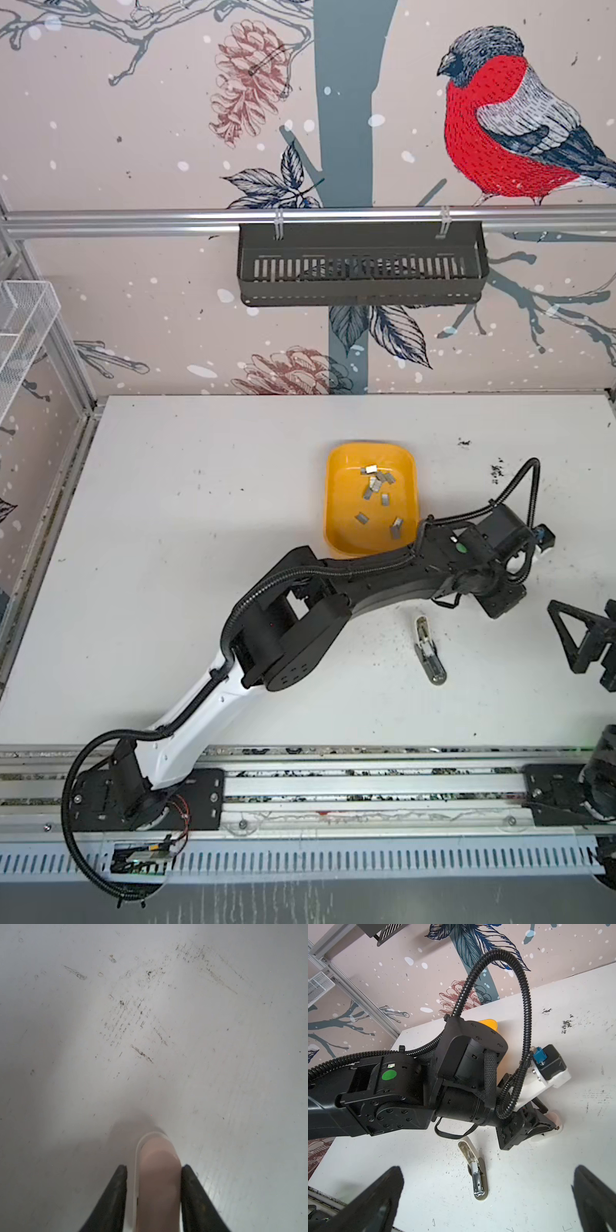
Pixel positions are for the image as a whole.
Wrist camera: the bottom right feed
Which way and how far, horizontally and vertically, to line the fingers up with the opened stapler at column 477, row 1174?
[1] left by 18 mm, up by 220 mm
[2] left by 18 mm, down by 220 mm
2
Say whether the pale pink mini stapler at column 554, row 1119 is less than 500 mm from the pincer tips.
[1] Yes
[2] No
1
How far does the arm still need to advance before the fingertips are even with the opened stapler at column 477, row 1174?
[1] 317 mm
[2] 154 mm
2
